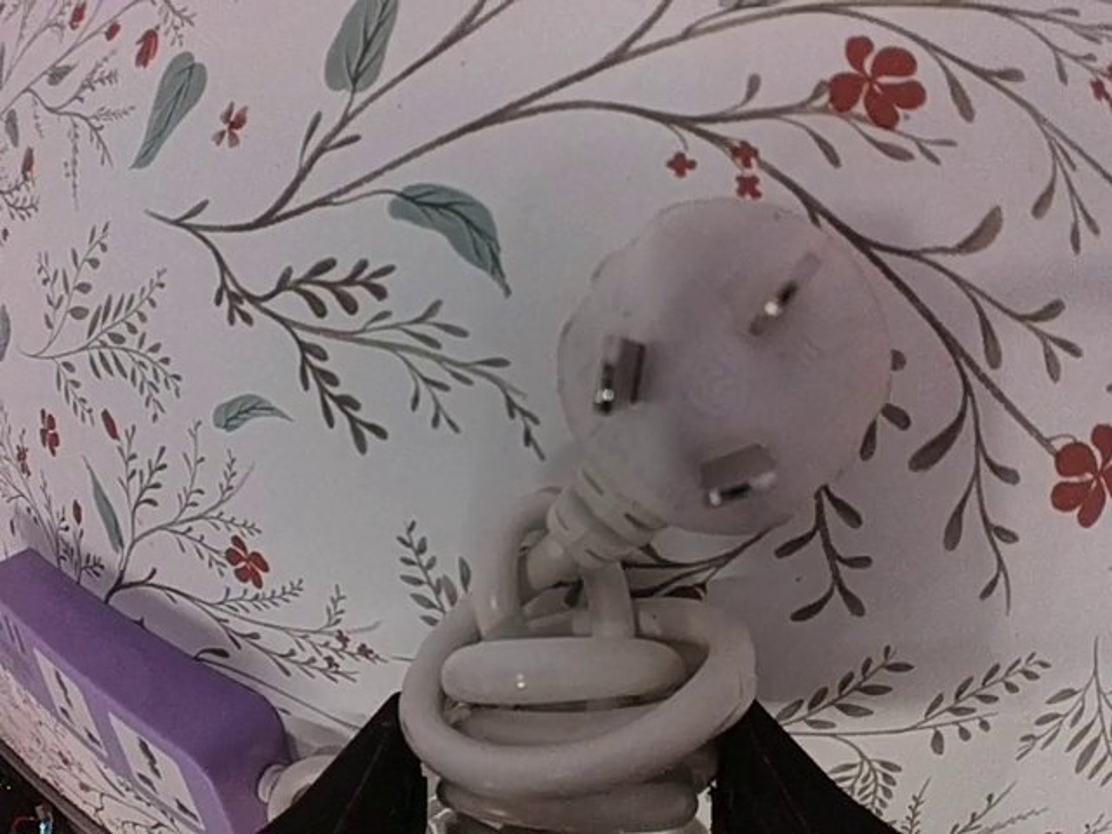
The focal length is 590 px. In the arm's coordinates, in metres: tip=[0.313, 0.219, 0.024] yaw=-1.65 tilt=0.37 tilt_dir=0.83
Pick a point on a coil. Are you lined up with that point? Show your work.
Coil: at (582, 697)
Where the gripper would land: (565, 718)
Error right in the picture ≈ 0.007 m
Error up in the picture ≈ 0.015 m
Picture right, in the arm's axes = (cos(yaw), sin(yaw)) = (cos(-1.65), sin(-1.65)) = (-0.079, -0.997)
Picture up, in the arm's axes = (-sin(yaw), cos(yaw)) = (0.997, -0.079)
Move = error right · picture right + error up · picture up = 0.007 · (-0.079, -0.997) + 0.015 · (0.997, -0.079) = (0.014, -0.008) m
Goal = tip + move = (0.313, 0.219) + (0.014, -0.008) = (0.327, 0.211) m
Distance to move = √(0.014² + (-0.008)²) = 0.016 m
Lined up (within 0.02 m)? 0.016 < 0.02, so yes
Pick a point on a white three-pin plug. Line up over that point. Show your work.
White three-pin plug: at (730, 372)
Where the gripper would land: (565, 718)
Error right in the picture ≈ 0.024 m
Error up in the picture ≈ 0.062 m
Picture right, in the arm's axes = (cos(yaw), sin(yaw)) = (cos(-1.65), sin(-1.65)) = (-0.079, -0.997)
Picture up, in the arm's axes = (-sin(yaw), cos(yaw)) = (0.997, -0.079)
Move = error right · picture right + error up · picture up = 0.024 · (-0.079, -0.997) + 0.062 · (0.997, -0.079) = (0.060, -0.029) m
Goal = tip + move = (0.313, 0.219) + (0.060, -0.029) = (0.373, 0.190) m
Distance to move = √(0.060² + (-0.029)²) = 0.067 m
Already lined up (within 0.02 m)? 0.067 ≥ 0.02, so no
